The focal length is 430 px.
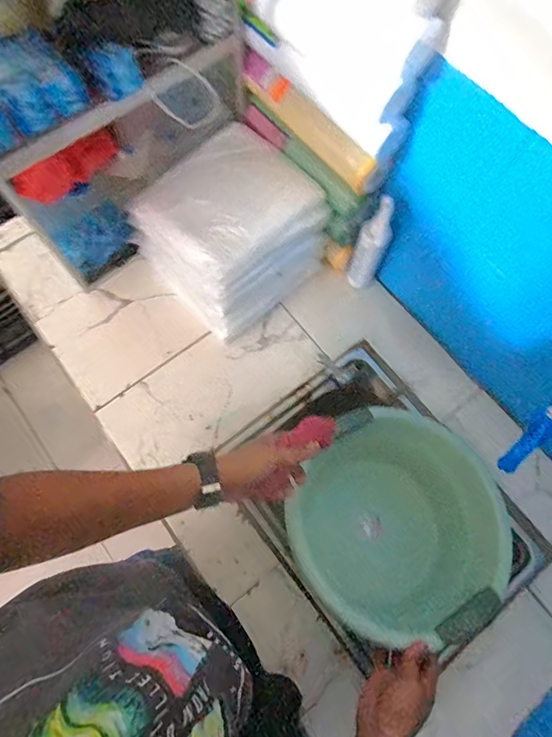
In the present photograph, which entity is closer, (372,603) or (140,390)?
(372,603)

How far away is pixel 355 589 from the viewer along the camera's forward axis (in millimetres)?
689

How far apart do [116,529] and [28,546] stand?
8.7cm

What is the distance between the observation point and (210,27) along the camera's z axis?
61.7cm

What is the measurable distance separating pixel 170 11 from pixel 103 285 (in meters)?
0.467

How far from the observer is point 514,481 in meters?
0.831

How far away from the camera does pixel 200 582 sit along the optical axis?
68.9 centimetres

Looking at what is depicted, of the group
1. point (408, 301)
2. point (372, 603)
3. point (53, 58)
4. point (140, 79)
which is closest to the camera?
point (53, 58)

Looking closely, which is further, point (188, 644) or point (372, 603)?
point (372, 603)

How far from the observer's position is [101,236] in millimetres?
813

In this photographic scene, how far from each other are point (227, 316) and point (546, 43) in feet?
1.764

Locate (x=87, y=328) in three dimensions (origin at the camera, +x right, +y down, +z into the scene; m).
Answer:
(-0.369, -0.079, 0.844)

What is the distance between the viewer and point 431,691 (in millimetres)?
564

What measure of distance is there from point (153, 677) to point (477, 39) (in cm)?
70.5

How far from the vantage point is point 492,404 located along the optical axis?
80.6cm

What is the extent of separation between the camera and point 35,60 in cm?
55.6

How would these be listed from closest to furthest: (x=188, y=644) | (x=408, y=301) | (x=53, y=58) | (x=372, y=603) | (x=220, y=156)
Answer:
1. (x=188, y=644)
2. (x=53, y=58)
3. (x=372, y=603)
4. (x=220, y=156)
5. (x=408, y=301)

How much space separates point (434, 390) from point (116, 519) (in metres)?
0.613

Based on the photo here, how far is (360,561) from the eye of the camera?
70.6 centimetres

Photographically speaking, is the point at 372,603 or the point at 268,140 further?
the point at 268,140

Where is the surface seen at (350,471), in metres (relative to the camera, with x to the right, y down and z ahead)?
(0.130, 0.179, 0.750)

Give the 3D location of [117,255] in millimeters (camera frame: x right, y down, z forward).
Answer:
(-312, -221, 844)

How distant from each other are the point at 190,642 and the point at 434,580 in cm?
40.5
